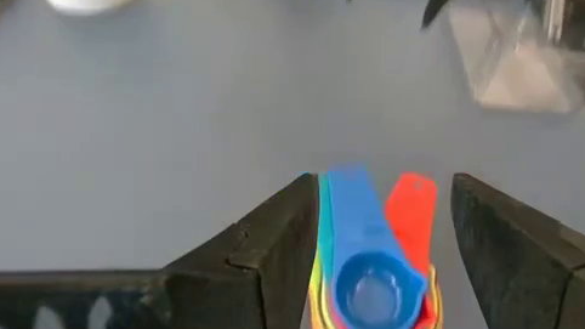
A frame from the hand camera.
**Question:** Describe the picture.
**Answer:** Two dark gripper jaws sit on either side of a stack of colourful plastic scoops, with a blue one on top, above a plain grey surface with a few partly visible objects at the top edge.

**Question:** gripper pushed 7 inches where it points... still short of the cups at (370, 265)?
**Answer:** No.

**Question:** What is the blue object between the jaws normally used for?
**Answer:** It looks like a measuring spoon or cup, normally used to measure out ingredients.

